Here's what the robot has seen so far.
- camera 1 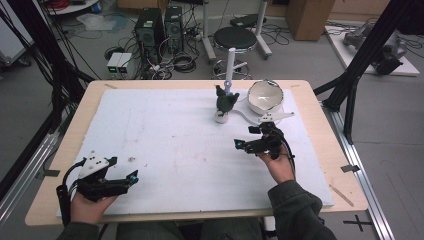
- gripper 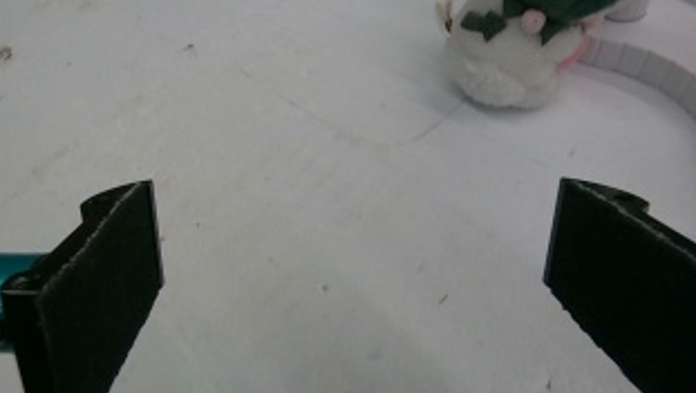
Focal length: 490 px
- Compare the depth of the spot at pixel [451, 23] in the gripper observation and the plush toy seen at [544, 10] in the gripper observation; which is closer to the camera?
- the plush toy seen at [544, 10] in the gripper observation
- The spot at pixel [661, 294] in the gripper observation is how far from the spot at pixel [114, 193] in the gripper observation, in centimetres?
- 9.3 cm
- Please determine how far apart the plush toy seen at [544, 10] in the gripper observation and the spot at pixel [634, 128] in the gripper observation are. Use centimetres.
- 6.9 cm
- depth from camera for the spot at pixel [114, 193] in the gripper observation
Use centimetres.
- 8.8 cm
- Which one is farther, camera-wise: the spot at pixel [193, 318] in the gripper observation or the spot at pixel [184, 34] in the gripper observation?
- the spot at pixel [184, 34] in the gripper observation
